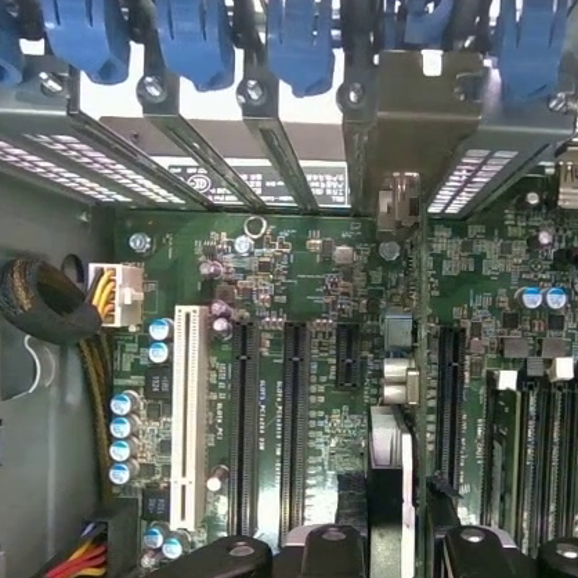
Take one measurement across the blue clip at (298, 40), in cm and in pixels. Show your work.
Physical span ≈ 1.1 cm
Edge pixels: (267, 40), (331, 40)
Apparent span = 331 − 267 = 64 px
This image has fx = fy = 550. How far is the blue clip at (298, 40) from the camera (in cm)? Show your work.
Distance = focal length × physical span / apparent span = 550 × 1.1 / 64 = 9.5 cm
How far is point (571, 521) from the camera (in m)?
0.219
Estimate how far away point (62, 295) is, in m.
0.173
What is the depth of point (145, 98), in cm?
11.0
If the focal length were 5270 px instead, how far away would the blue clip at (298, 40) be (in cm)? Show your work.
Distance = focal length × physical span / apparent span = 5270 × 1.1 / 64 = 90.6 cm
